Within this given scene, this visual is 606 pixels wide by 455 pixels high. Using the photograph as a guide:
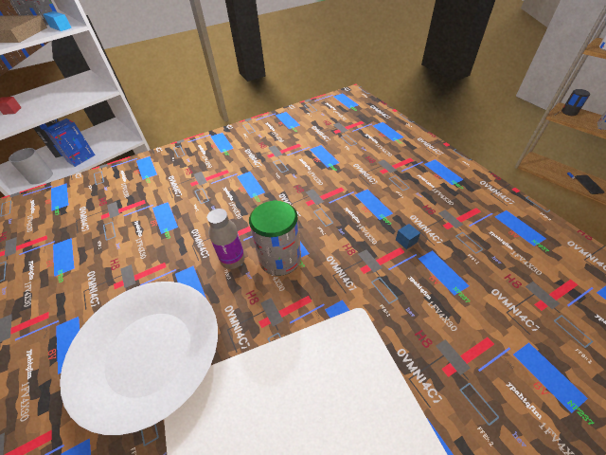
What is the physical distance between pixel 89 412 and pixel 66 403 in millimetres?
32

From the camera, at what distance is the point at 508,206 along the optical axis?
2.038 ft

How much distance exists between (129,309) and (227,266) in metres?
0.16

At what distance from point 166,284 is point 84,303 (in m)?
0.14

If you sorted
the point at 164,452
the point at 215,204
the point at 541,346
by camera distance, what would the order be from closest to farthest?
the point at 164,452
the point at 541,346
the point at 215,204

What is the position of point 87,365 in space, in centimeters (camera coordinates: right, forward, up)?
(-29.6, 44.3, -18.9)

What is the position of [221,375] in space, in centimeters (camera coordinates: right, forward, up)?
(-11.1, 43.7, -20.1)

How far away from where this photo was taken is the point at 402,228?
56.1 centimetres

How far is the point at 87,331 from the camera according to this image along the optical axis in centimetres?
46.6

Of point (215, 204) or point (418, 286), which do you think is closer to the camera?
point (418, 286)

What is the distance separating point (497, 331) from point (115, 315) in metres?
0.56

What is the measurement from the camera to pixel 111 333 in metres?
0.48

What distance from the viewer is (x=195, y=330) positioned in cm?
47.3

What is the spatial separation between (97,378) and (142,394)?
0.232 feet

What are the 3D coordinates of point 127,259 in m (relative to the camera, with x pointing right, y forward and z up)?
(-0.316, 0.580, -0.057)

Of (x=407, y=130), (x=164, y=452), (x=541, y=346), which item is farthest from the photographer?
(x=407, y=130)

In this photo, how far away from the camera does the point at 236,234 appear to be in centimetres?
51.3

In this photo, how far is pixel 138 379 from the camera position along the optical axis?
1.427 feet

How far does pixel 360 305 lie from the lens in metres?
0.50

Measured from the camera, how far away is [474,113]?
91.88 inches

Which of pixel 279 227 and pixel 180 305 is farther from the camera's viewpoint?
pixel 180 305

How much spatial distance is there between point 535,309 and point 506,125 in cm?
218.5

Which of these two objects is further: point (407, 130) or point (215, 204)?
point (407, 130)
